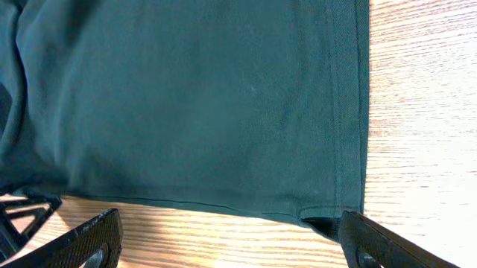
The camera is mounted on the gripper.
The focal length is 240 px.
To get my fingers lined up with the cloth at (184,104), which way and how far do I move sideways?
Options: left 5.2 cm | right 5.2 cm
left 5.2 cm
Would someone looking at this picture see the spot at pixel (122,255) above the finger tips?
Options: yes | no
no
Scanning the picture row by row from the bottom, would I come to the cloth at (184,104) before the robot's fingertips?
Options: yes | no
no
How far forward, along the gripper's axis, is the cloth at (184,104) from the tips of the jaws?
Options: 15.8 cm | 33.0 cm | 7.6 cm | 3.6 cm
15.8 cm
